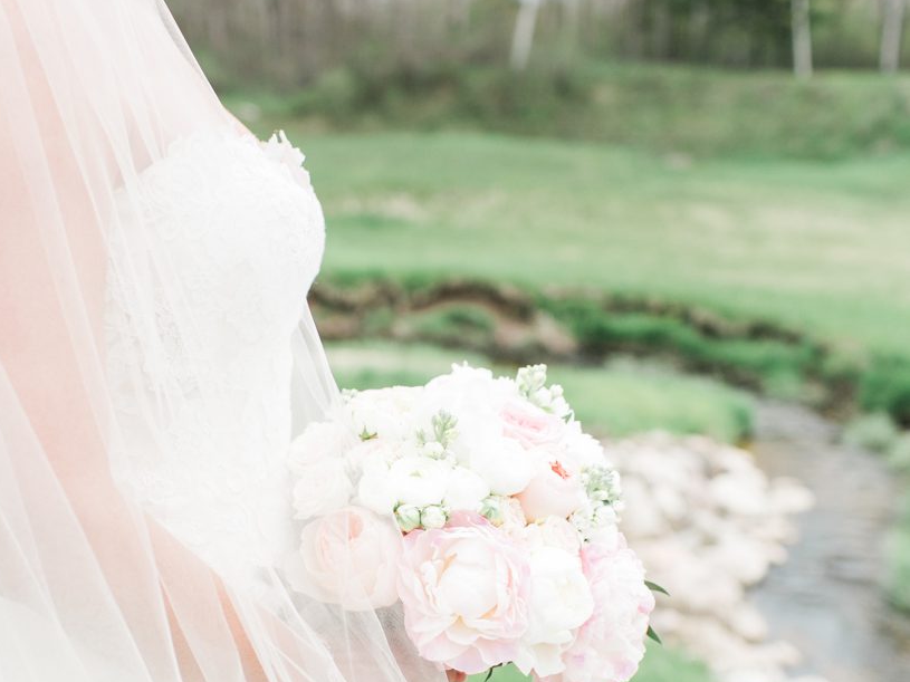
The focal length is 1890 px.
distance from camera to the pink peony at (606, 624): 1.25 meters.
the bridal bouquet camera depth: 1.22 meters.
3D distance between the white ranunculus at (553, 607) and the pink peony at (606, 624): 0.06 meters.
